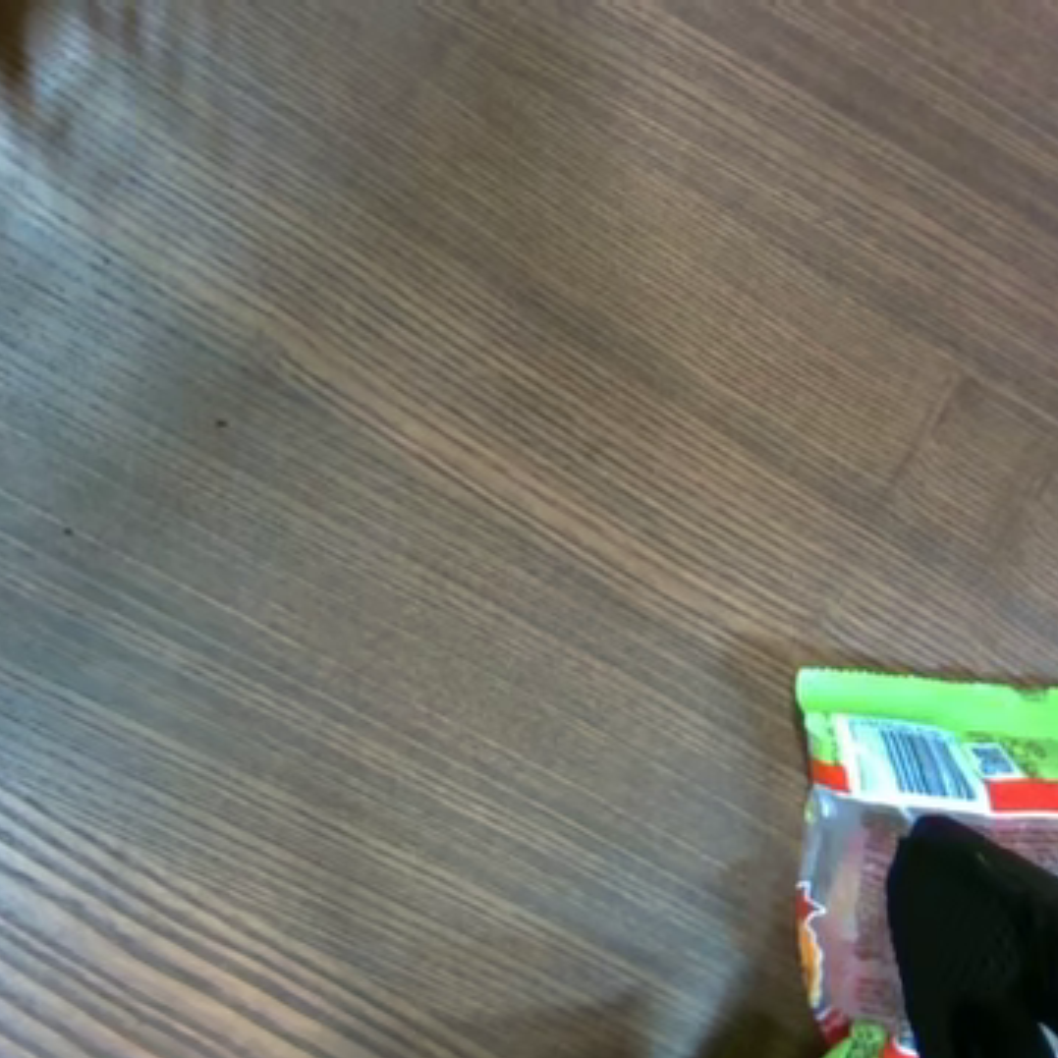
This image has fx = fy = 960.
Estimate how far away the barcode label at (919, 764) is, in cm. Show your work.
Real size ≈ 3.4 cm
Opposite edges: (846, 758), (970, 769)
Apparent size = sqrt((970 - 846)^2 + (769 - 758)^2) = 124 px
Distance from the camera = focal length * real size / apparent size = 960 * 3.4 / 124 = 26.3 cm
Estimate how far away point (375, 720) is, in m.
0.244
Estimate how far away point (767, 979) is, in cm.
25.4
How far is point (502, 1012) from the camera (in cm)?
24.6
